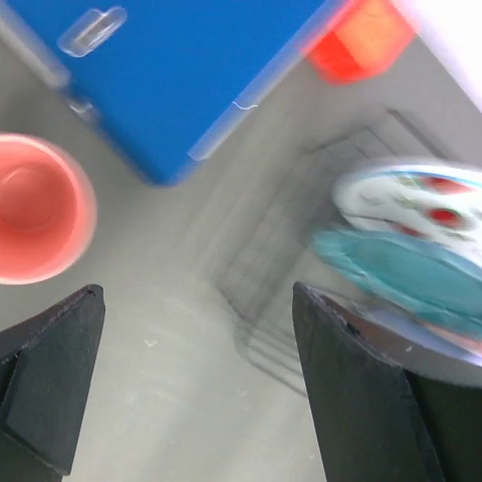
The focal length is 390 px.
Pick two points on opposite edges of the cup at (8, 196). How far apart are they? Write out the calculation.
True size: about 8.8 cm
Edges: (8, 134), (8, 283)
Size in the image = 283 - 134 = 149 px
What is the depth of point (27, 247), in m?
0.30
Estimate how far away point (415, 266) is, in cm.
35.2
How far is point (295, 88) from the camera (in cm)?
41.3
